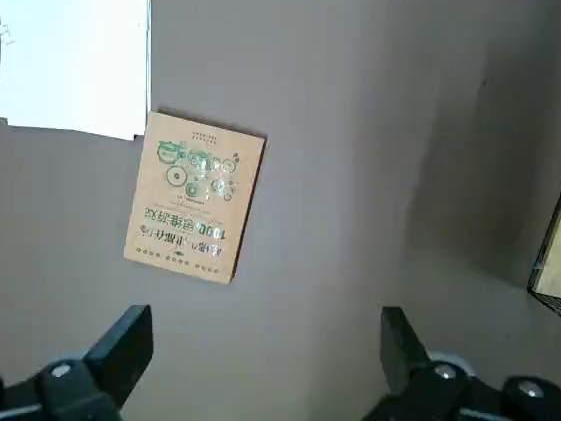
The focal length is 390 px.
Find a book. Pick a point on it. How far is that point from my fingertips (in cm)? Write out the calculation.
Where the fingertips would meet: pixel (269, 312), depth: about 15.6 cm
Book: pixel (198, 168), depth: about 57.0 cm
Ahead = object depth - fingertip depth = 57.0 - 15.6 = 41.4 cm
Right of the fingertips: about -12.5 cm
Down from the fingertips: about -7.7 cm
Distance = sqrt(ahead^2 + right^2 + down^2) = sqrt(41.4^2 + (-12.5)^2 + (-7.7)^2) = 43.9 cm
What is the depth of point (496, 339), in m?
0.610
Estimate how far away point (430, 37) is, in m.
0.542
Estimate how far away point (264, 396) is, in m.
0.640
